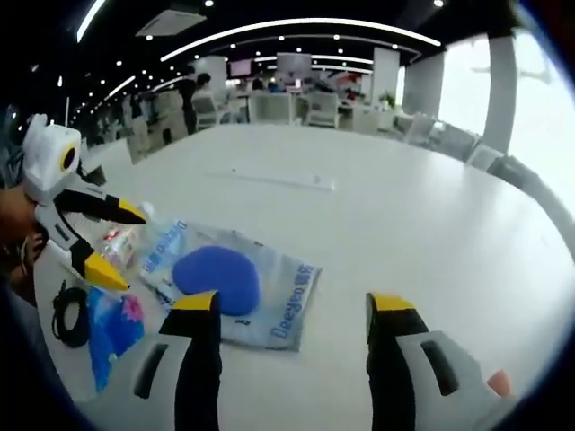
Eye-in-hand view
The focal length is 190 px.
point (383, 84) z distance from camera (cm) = 390.0
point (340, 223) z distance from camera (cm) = 28.8
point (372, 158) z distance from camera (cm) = 54.1
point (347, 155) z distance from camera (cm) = 54.5
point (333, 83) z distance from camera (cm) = 436.6
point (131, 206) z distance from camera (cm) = 19.1
